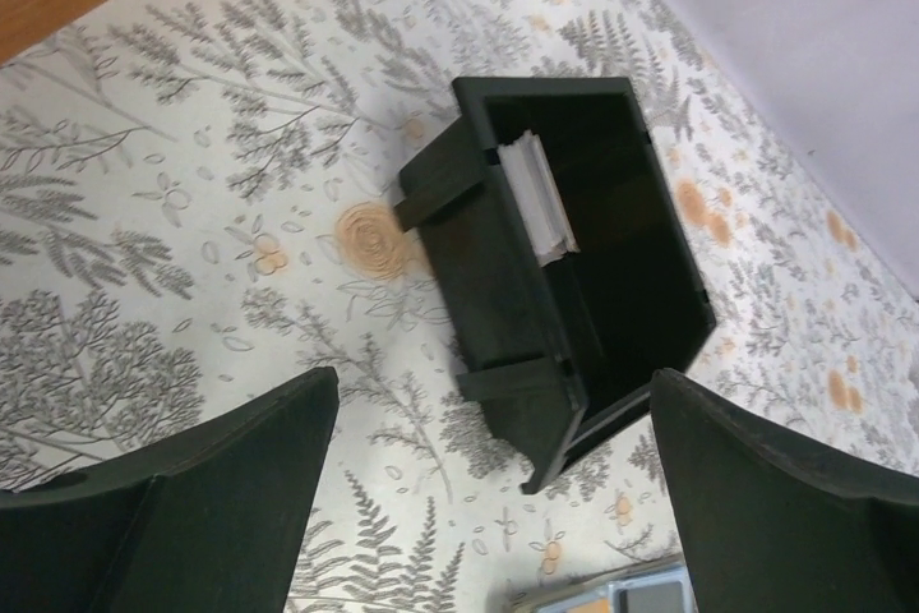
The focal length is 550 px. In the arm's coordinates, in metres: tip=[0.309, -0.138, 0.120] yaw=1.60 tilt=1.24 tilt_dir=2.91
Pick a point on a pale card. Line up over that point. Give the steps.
Pale card: at (534, 198)
Where the gripper would land: (339, 413)
Gap right in the image ≈ 0.057 m
Gap up in the image ≈ 0.093 m
Image right, in the arm's axes = (cos(yaw), sin(yaw)) = (cos(1.60), sin(1.60)) = (-0.029, 1.000)
Image up, in the arm's axes = (-sin(yaw), cos(yaw)) = (-1.000, -0.029)
Move = gap right × image right + gap up × image up = 0.057 × (-0.029, 1.000) + 0.093 × (-1.000, -0.029) = (-0.095, 0.054) m
New position = tip + move = (0.309, -0.138) + (-0.095, 0.054) = (0.214, -0.084) m
Length of the move = √((-0.095)² + 0.054²) = 0.109 m
Lined up to begin with (within 0.02 m)? 0.109 ≥ 0.02, so no
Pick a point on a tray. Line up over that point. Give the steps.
Tray: at (493, 383)
Where the gripper would land: (339, 413)
Gap right in the image ≈ 0.059 m
Gap up in the image ≈ 0.015 m
Image right, in the arm's axes = (cos(yaw), sin(yaw)) = (cos(1.60), sin(1.60)) = (-0.029, 1.000)
Image up, in the arm's axes = (-sin(yaw), cos(yaw)) = (-1.000, -0.029)
Move = gap right × image right + gap up × image up = 0.059 × (-0.029, 1.000) + 0.015 × (-1.000, -0.029) = (-0.017, 0.059) m
New position = tip + move = (0.309, -0.138) + (-0.017, 0.059) = (0.292, -0.079) m
Length of the move = √((-0.017)² + 0.059²) = 0.061 m
Lined up to begin with (within 0.02 m)? 0.061 ≥ 0.02, so no
